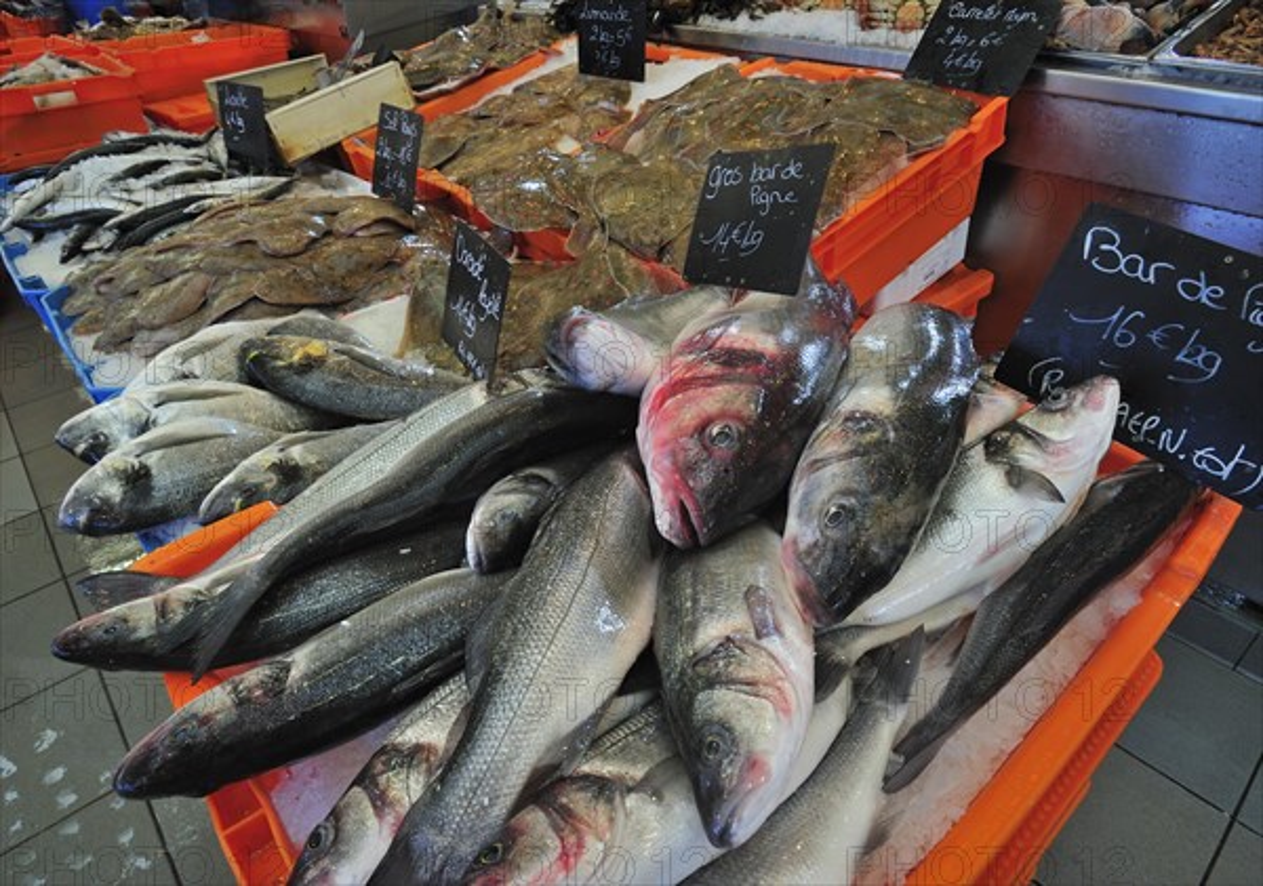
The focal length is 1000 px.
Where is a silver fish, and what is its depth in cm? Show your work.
Pixel: (312, 689)
Endpoints: (114, 790), (510, 575)
Size in the image = sqrt((510 - 114)^2 + (790 - 575)^2) = 451 px
Real size ≈ 35.1 cm
Depth = focal length * real size / size in the image = 1000 * 35.1 / 451 = 77.8 cm
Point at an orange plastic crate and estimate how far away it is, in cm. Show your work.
Pixel: (196, 55)
Endpoints: (93, 45), (289, 43)
Size in the image = sqrt((289 - 93)^2 + (45 - 43)^2) = 196 px
Real size ≈ 50.1 cm
Depth = focal length * real size / size in the image = 1000 * 50.1 / 196 = 255.6 cm
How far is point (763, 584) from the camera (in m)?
0.73
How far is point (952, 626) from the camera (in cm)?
81.3
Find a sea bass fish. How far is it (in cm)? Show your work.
Pixel: (432, 480)
Endpoints: (196, 628), (613, 396)
Size in the image = sqrt((613 - 196)^2 + (628 - 396)^2) = 477 px
Real size ≈ 42.1 cm
Depth = focal length * real size / size in the image = 1000 * 42.1 / 477 = 88.3 cm
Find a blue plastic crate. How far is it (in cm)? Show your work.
Pixel: (89, 375)
Endpoints: (43, 297), (114, 394)
Size in the image = sqrt((114 - 43)^2 + (394 - 297)^2) = 120 px
Real size ≈ 16.2 cm
Depth = focal length * real size / size in the image = 1000 * 16.2 / 120 = 135.0 cm
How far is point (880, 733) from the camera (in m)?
0.75
